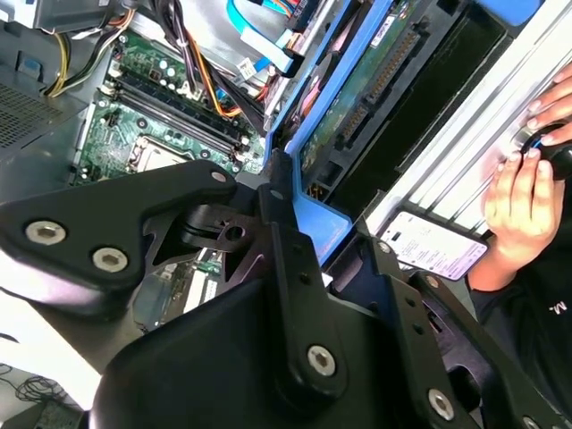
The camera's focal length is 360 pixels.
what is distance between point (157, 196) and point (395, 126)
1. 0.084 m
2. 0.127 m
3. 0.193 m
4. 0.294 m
1
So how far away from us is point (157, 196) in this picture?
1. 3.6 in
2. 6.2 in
1
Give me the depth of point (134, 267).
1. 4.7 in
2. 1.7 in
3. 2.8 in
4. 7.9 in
3
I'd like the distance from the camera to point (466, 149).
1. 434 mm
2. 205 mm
1
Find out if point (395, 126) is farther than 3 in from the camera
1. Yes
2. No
1
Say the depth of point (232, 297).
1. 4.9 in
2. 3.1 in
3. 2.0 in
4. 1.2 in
2
